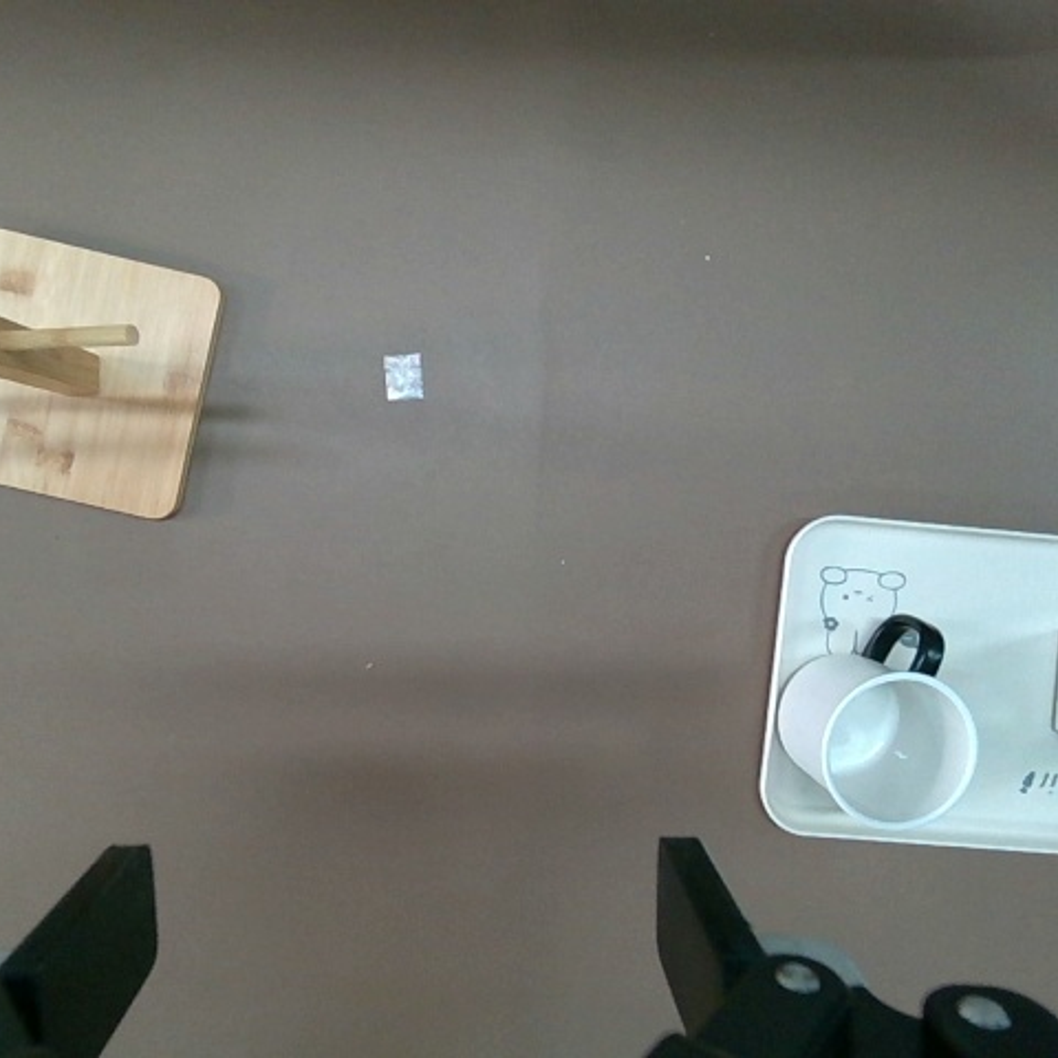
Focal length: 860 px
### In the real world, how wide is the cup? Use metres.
0.097 m.

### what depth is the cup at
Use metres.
0.588 m.

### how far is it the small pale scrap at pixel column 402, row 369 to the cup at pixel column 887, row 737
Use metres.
0.417 m.

